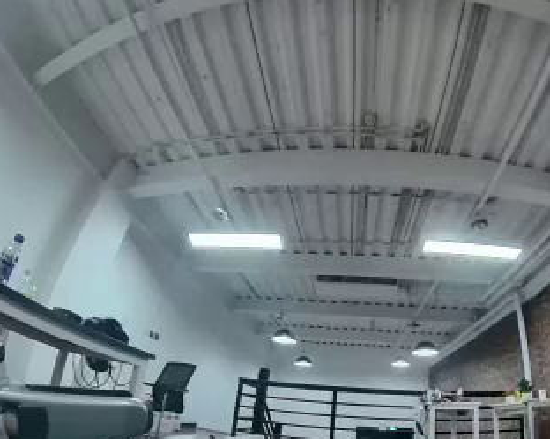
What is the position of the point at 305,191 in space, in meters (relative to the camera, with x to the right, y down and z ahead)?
(0.363, -0.345, 3.302)

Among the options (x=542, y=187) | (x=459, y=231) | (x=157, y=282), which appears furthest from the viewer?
(x=157, y=282)

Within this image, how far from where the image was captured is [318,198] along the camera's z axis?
3358mm

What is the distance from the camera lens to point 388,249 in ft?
12.454

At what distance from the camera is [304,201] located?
3451 millimetres

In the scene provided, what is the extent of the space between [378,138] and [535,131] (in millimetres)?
1544

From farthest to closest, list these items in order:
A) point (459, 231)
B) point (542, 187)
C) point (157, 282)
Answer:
point (157, 282) > point (459, 231) > point (542, 187)

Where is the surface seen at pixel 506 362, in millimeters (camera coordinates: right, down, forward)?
(3882, 2166, 2929)

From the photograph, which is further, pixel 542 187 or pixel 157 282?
pixel 157 282

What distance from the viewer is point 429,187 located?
2.378 meters

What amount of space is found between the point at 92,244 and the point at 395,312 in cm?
519.8

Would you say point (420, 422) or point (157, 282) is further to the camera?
point (157, 282)

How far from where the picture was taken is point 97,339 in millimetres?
1031

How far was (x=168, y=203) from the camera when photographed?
3.929 meters

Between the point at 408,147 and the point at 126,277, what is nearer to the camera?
the point at 408,147

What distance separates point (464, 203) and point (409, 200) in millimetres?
680

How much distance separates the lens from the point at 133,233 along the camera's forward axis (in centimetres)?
368.8

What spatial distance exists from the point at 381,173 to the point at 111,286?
333.9 cm

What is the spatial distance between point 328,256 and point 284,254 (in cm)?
72.0

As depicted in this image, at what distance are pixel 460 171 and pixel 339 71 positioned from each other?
4.710ft

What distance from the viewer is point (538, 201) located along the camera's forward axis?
2.001 meters

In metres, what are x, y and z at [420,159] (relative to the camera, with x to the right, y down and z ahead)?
(1.378, -0.661, 2.451)

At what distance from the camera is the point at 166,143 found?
315.1 centimetres
